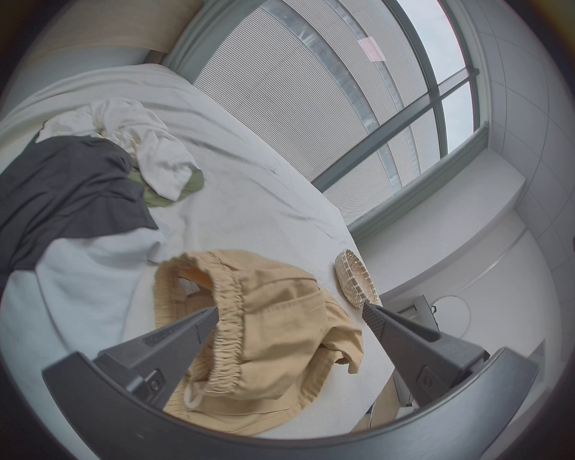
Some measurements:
How far is the surface at column 239, row 208 from where the picture was taken? Roughly is fine. Don't use digits.
thirty-eight centimetres

Measure the surface at column 346, row 153 to the surface at column 342, row 286, straight line. Roughly is fine. Don't use digits.
one hundred twenty-nine centimetres

From where this photo was taken, how far away is the surface at column 272, row 305? Roughly is fine. Don't use digits.
fifteen centimetres

Estimate how far from the lens the surface at column 346, row 153 is. Roughly is fine. Don't use digits.
one hundred thirty-four centimetres

Please report the distance between the lens and the surface at column 228, row 127. Roughly is fine. Don't use digits.
sixty-three centimetres

I'm wondering how far the surface at column 272, row 305 is from the surface at column 421, row 271. Roughly is fine. Don't use digits.
two hundred four centimetres

Looking at this photo, what's the depth of the surface at column 421, row 271? Roughly is fine. Don't use digits.
one hundred forty centimetres

Could you estimate how far the surface at column 182, row 140 is from the camera? Roughly is fine. Don't use digits.
thirty-four centimetres

